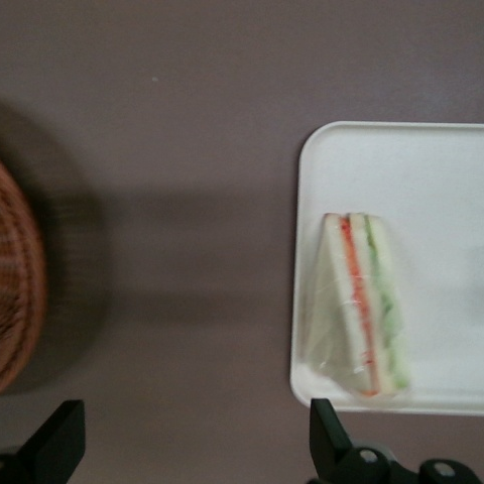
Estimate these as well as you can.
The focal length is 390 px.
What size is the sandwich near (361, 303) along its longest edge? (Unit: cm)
approximately 14.8 cm
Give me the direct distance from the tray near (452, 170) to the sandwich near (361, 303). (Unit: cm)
approximately 14.2 cm
